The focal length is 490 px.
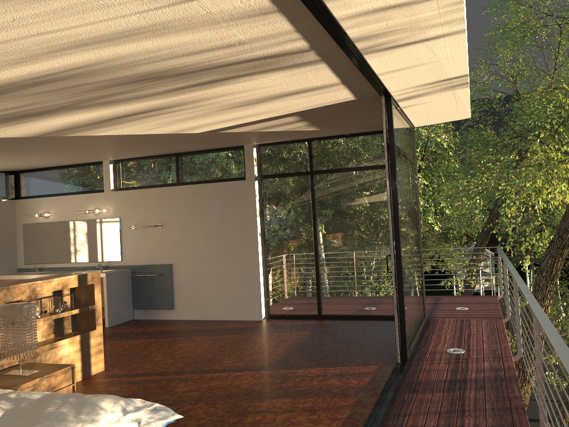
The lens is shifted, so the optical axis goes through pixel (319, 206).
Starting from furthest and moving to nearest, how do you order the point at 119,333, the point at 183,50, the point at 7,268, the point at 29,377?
the point at 7,268
the point at 119,333
the point at 29,377
the point at 183,50

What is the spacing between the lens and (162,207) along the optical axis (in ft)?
24.2

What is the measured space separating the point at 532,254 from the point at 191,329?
38.0 m

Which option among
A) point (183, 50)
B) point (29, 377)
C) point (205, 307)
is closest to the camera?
point (183, 50)

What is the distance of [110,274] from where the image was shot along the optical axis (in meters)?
7.09

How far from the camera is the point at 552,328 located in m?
2.38

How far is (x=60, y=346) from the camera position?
435 cm

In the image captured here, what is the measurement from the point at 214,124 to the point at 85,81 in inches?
60.6

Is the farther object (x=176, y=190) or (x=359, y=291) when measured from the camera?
(x=176, y=190)

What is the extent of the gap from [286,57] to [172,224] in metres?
4.70

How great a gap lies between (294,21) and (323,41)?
0.39 metres

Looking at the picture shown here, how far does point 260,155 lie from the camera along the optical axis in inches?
276

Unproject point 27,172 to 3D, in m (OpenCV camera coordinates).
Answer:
(-4.91, -0.57, 8.28)

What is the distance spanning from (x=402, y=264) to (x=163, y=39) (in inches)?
117

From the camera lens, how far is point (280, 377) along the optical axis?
14.1 ft

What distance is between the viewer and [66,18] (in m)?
2.23

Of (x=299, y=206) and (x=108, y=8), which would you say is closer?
(x=108, y=8)

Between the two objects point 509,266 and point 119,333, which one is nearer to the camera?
point 509,266

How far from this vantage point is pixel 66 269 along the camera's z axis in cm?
788

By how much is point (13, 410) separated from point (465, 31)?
11.5ft

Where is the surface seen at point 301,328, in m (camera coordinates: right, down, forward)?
(-0.22, 1.55, 6.19)

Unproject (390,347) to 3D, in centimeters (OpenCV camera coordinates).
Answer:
(74, 146, 509)

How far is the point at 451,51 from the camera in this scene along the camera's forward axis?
3.84 meters
